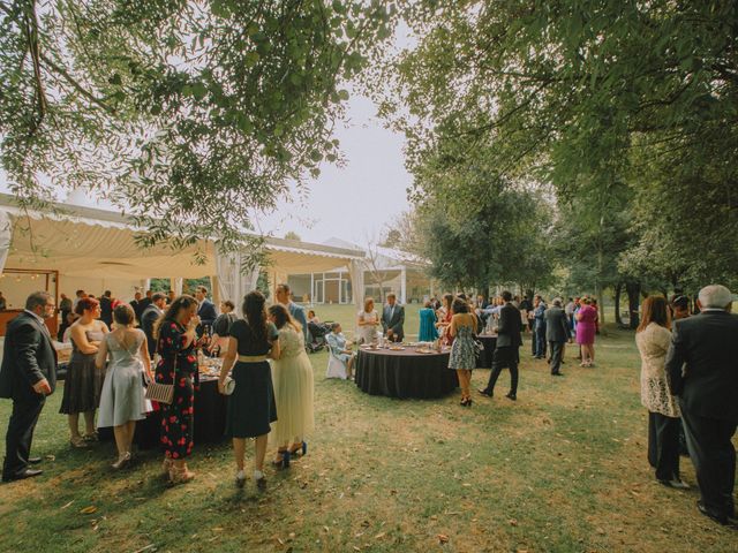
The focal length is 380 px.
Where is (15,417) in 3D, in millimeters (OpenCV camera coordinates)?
(-3389, 1354, 3646)

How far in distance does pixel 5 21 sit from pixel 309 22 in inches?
80.1

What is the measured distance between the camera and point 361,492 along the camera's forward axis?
3.54m

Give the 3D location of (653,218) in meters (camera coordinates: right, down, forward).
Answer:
(6.45, -1.32, 8.62)

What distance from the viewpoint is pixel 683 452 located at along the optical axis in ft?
14.0

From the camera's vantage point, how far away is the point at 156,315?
19.3 ft

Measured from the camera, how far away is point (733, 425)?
2.96 meters

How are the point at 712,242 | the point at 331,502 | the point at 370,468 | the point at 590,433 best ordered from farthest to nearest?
the point at 712,242
the point at 590,433
the point at 370,468
the point at 331,502

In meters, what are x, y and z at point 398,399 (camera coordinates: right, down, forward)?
(0.51, 2.14, 6.62)

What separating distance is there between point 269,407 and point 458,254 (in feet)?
44.9

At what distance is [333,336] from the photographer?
8.28 meters

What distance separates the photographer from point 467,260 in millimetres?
16266

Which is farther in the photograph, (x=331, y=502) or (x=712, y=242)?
(x=712, y=242)

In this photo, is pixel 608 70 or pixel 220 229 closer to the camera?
pixel 608 70

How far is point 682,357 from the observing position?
10.3 ft

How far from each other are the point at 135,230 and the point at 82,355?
13.3ft

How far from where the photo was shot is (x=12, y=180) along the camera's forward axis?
3.79m

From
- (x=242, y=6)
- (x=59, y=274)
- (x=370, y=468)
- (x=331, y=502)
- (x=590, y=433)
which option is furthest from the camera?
(x=59, y=274)

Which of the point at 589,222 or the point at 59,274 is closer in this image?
the point at 589,222

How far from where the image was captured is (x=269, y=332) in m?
3.61

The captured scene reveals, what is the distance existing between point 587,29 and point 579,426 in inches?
195

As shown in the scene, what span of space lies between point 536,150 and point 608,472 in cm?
456

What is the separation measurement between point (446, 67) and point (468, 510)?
18.1ft
